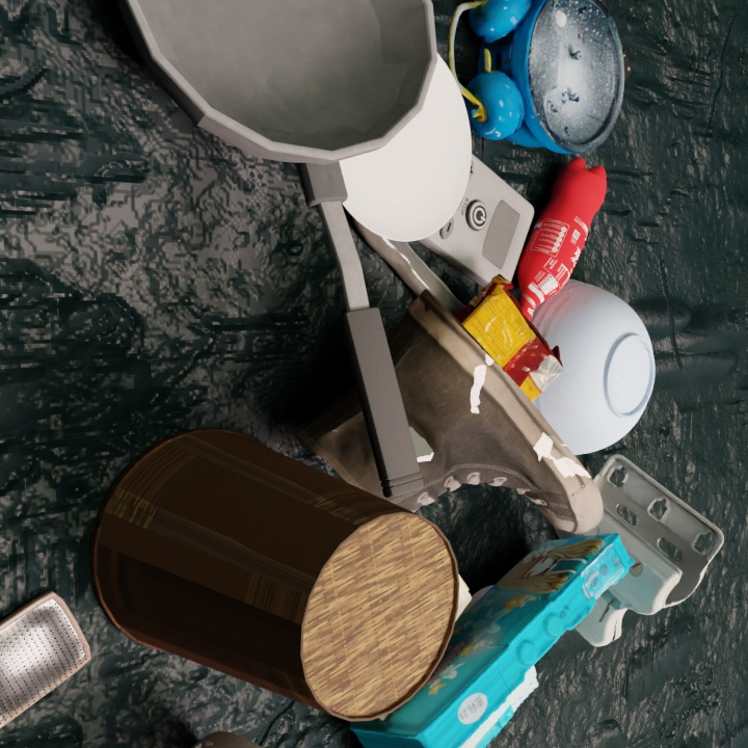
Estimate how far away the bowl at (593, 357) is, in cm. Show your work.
Edge pixels: (577, 280), (578, 455)
Real size ~ 14.2 cm
Apparent size = sqrt((578 - 577)**2 + (455 - 280)**2) = 175 px
Focal length ~ 950 px
Distance = focal length * real size / apparent size = 950 * 14.2 / 175 = 77.1 cm
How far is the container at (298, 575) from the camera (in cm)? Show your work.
Edge pixels: (100, 510), (449, 640)
Real size ~ 19.8 cm
Apparent size = sqrt((449 - 100)**2 + (640 - 510)**2) = 372 px
Distance = focal length * real size / apparent size = 950 * 19.8 / 372 = 50.6 cm
